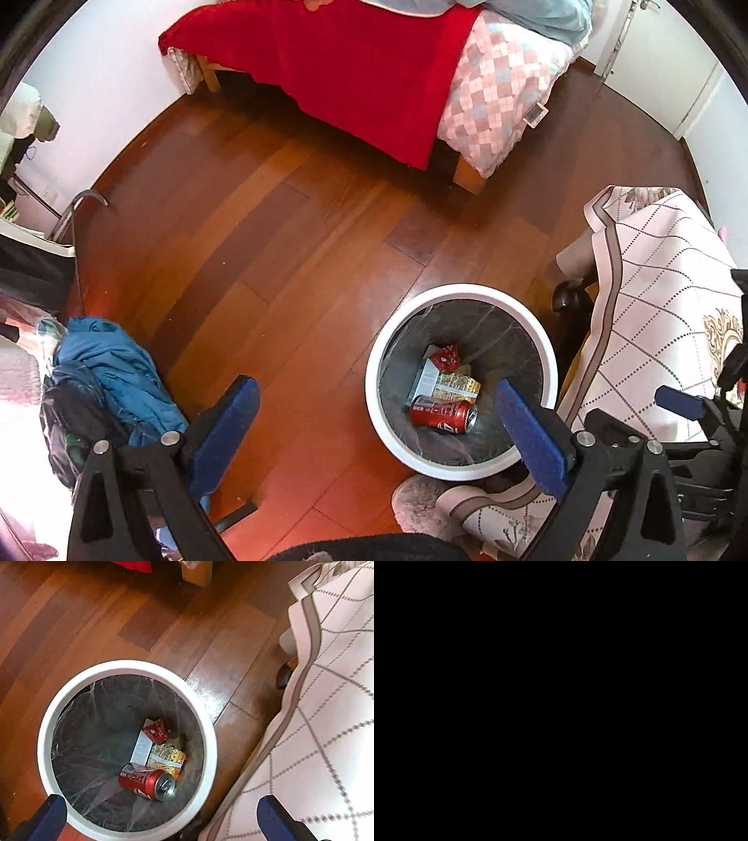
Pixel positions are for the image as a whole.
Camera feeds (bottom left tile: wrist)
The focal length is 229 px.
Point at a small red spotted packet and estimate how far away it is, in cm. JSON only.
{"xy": [156, 729], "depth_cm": 49.2}
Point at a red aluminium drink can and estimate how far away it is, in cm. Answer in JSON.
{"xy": [148, 783], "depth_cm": 40.5}
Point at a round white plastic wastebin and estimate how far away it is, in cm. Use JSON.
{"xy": [44, 754], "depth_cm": 29.9}
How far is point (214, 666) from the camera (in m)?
0.561
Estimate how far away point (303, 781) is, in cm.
13.5
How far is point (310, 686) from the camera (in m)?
0.213
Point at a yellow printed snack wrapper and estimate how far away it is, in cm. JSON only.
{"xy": [167, 758], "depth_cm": 47.2}
